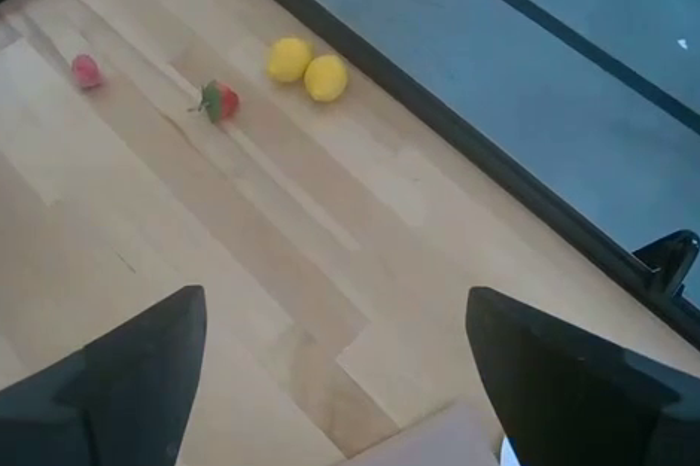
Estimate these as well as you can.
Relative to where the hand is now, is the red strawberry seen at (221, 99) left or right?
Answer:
Left
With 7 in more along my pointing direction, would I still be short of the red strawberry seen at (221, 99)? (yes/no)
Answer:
Yes
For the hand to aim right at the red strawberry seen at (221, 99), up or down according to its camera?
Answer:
Up
